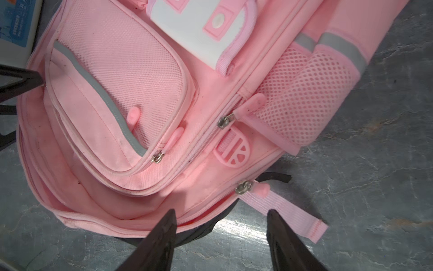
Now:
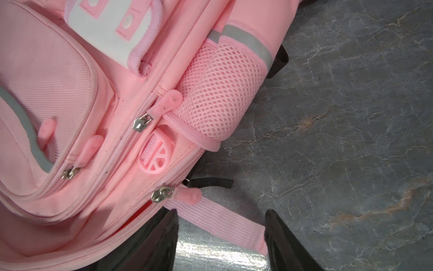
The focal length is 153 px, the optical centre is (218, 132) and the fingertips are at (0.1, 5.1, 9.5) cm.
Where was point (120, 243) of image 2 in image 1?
[204, 221]
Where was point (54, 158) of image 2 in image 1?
[146, 144]
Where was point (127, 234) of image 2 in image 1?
[211, 216]
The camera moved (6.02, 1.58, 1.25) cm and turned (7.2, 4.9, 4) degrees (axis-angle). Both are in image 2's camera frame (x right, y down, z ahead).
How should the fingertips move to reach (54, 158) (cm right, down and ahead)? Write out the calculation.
Same point in image 1: (146, 144)
Lens distortion: small
With the camera's turn undone = (146, 144) rotated by (-7.2, -4.9, -4) degrees = (129, 171)
Disparity in x = 129 − 54 = 75 px
Pixels from centre = 129 − 218 = -89 px
Depth = (focal length × move right − pixels from centre × move ahead) ÷ disparity = (153 × 6.02 − (-89) × 1.25) ÷ 75 = (921.06 − (-111.25)) ÷ 75 = 1032.31 ÷ 75 = 13.8 cm
Right of the camera ≈ -14.9 cm
Down from the camera ≈ 2.2 cm
Offset = (right, down, depth) − fingertips = (-14.9, 2.2, 13.8) − (0.1, 5.1, 9.5) = (-15.0, -2.9, 4.3) cm
Would the fingertips close on that exact spot? no
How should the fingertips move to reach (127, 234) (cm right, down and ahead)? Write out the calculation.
Same point in image 1: (211, 216)
Lens distortion: small
With the camera's turn undone = (211, 216) rotated by (-7.2, -4.9, -4) degrees = (204, 244)
Disparity in x = 204 − 127 = 77 px
Pixels from centre = 204 − 218 = -14 px
Depth = (focal length × move right − pixels from centre × move ahead) ÷ disparity = (153 × 6.02 − (-14) × 1.25) ÷ 77 = (921.06 − (-17.5)) ÷ 77 = 938.56 ÷ 77 = 12.2 cm
Right of the camera ≈ -7.3 cm
Down from the camera ≈ 7.6 cm
Offset = (right, down, depth) − fingertips = (-7.3, 7.6, 12.2) − (0.1, 5.1, 9.5) = (-7.4, 2.5, 2.7) cm
Would the fingertips close on that exact spot? no
